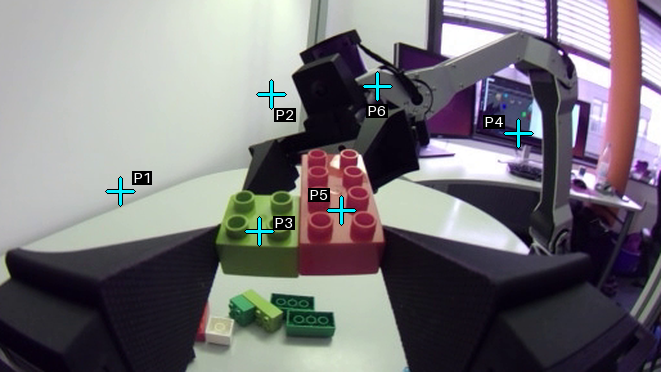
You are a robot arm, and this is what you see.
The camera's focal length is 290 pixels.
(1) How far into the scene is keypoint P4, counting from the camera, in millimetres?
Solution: 1509
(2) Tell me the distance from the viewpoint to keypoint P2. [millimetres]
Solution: 1155
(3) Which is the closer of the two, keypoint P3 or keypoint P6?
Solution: keypoint P3
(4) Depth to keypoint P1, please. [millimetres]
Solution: 586
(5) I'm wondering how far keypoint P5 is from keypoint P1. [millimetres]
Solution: 694
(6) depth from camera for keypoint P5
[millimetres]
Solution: 126
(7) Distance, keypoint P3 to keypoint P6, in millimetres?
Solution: 258
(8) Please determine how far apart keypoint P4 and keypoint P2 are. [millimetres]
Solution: 1459
